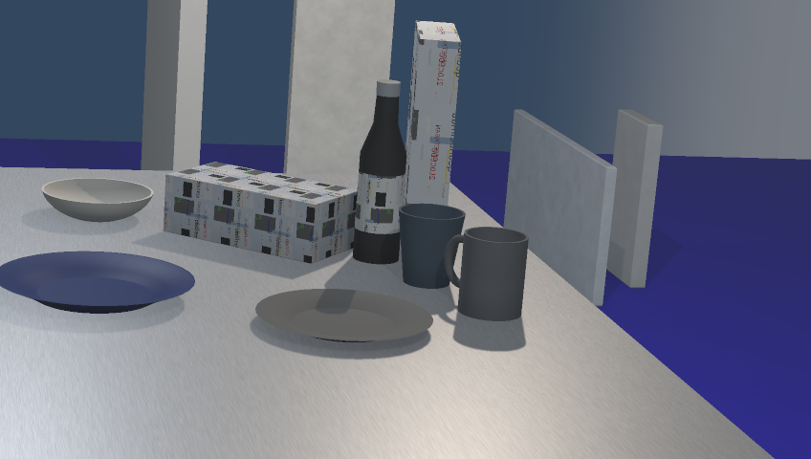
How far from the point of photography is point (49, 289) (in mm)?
2033

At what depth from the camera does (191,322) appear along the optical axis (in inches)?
77.33

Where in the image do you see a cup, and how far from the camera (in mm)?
(427, 242), 2150 mm

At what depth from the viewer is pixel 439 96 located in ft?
7.769

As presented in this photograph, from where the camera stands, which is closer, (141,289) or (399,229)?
(141,289)

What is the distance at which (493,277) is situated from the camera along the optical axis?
2046 mm

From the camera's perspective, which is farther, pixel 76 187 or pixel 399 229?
pixel 76 187

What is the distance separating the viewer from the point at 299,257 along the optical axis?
7.383 ft

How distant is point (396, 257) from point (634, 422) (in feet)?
1.956

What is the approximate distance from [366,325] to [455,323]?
0.367 feet

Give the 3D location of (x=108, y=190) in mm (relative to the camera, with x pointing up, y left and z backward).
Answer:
(54, 411, -2455)

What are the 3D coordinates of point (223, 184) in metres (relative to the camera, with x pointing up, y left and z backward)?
(0.059, 0.236, -2.297)

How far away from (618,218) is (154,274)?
11.000ft

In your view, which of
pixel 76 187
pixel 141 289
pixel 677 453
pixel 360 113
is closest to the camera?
pixel 677 453

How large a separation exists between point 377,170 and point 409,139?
0.227 meters

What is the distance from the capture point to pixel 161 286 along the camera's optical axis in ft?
6.769

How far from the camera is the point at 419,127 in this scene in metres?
2.378

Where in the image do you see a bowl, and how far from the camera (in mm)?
(97,191), 2453 mm

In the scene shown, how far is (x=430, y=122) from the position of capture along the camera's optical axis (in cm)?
237.7
